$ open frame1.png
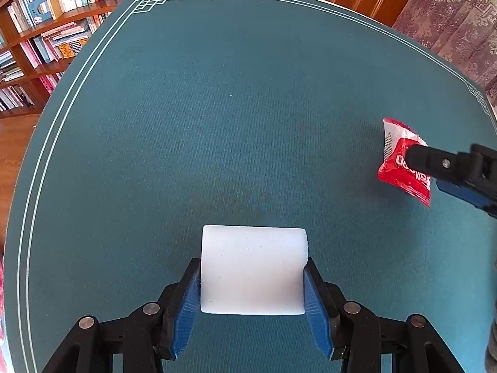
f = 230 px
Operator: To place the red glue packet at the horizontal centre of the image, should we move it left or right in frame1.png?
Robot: left
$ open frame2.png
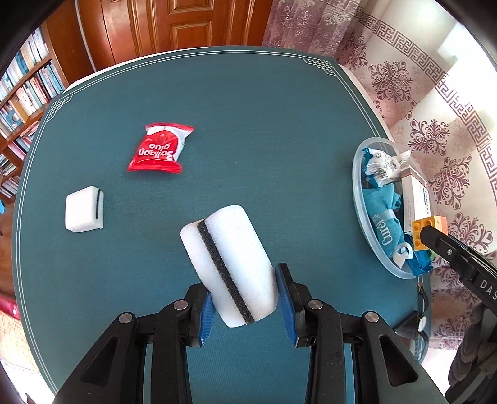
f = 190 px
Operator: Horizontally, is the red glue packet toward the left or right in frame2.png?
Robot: left
